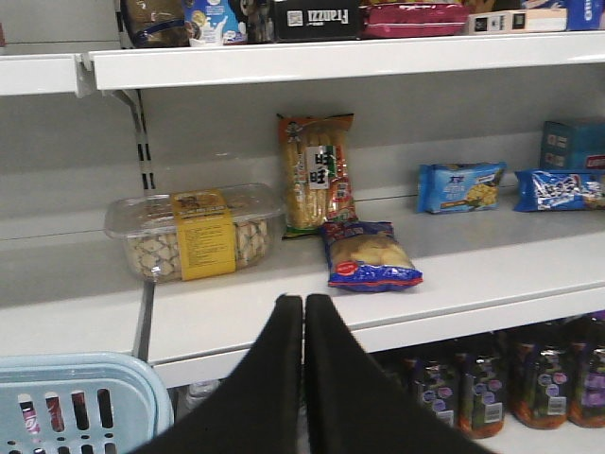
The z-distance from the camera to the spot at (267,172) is 819 millimeters.
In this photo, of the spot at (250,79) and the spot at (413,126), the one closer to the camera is the spot at (250,79).
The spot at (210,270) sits 636 millimeters from the camera.
